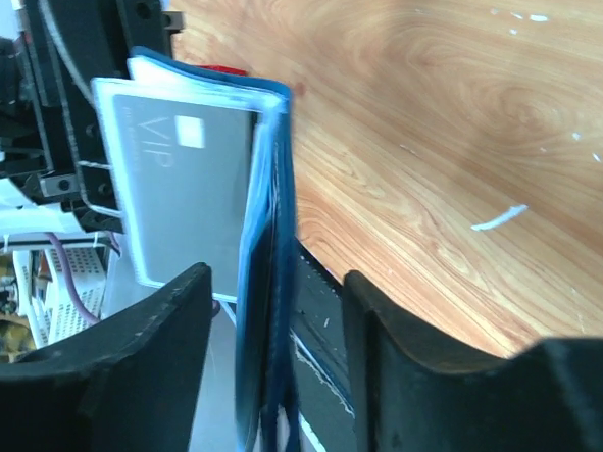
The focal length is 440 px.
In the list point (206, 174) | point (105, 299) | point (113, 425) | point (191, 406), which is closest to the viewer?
point (113, 425)

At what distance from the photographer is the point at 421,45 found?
0.922ft

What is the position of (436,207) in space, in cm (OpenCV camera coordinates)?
(8.5, -1.2, 27.8)

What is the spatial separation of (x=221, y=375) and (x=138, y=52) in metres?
0.418

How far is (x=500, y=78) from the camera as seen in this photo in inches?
9.54

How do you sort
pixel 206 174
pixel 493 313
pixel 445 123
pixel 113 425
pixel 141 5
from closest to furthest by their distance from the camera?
1. pixel 113 425
2. pixel 206 174
3. pixel 141 5
4. pixel 493 313
5. pixel 445 123

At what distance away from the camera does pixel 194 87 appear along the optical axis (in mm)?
137

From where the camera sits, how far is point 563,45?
0.217 m

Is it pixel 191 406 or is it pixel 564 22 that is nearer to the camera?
pixel 191 406

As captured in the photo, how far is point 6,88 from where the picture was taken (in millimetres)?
252

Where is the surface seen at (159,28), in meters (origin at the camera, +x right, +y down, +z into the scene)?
(-0.069, -0.096, 0.208)

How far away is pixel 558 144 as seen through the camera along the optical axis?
22.1cm

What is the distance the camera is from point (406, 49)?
0.953ft

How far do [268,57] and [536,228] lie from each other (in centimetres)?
28.9

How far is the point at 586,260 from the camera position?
0.699 feet

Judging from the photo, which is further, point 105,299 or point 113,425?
point 105,299

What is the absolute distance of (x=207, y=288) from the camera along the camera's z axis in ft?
0.442

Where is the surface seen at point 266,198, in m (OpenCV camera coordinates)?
(-0.011, -0.009, 0.138)

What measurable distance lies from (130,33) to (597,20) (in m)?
0.220

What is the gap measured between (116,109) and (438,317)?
222mm

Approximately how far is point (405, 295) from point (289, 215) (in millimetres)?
180

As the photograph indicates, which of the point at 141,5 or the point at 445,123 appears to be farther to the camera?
the point at 445,123

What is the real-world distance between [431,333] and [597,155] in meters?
0.174
